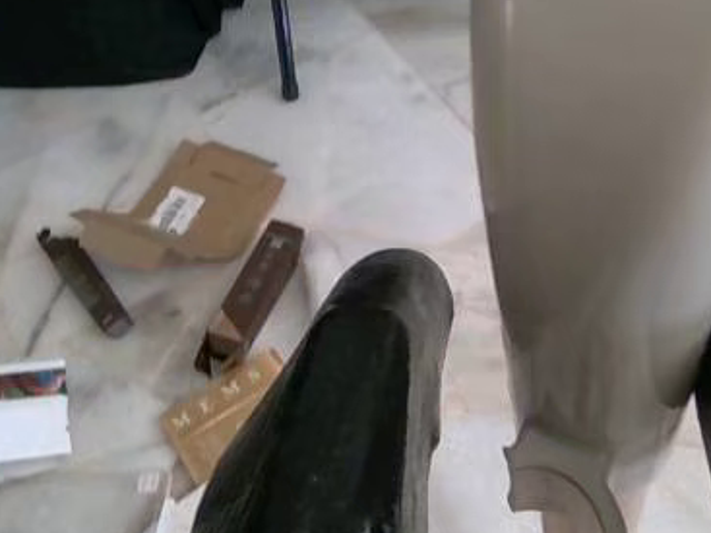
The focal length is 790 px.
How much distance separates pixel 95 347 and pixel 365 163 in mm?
376

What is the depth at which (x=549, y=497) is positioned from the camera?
0.093 m

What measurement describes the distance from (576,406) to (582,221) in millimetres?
25

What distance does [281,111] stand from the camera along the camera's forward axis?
1.043 metres

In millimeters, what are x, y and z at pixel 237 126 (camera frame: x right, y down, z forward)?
(-149, -179, 1031)

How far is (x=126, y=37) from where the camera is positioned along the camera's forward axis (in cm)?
101.9

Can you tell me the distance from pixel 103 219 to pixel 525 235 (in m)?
0.882

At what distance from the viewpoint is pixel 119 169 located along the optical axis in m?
1.001

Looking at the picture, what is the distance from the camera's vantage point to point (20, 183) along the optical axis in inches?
39.26

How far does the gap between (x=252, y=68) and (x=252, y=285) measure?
1.260ft

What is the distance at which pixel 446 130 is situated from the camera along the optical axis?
1.006 metres

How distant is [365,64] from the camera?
3.561 feet

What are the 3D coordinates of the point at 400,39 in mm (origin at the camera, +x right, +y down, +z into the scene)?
(65, -320, 1110)

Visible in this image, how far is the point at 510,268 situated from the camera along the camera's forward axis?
2.94 inches

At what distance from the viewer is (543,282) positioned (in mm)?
71

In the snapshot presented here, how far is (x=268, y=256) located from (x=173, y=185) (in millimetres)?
185

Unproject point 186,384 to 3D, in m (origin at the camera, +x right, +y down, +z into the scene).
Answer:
(-0.170, 0.121, 0.827)

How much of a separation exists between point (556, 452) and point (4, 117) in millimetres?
1103

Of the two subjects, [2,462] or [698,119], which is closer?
[698,119]

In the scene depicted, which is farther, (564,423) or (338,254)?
(338,254)

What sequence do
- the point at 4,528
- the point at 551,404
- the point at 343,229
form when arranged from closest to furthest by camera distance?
1. the point at 551,404
2. the point at 4,528
3. the point at 343,229

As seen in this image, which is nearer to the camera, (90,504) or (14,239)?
(90,504)

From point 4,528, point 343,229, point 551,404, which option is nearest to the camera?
point 551,404
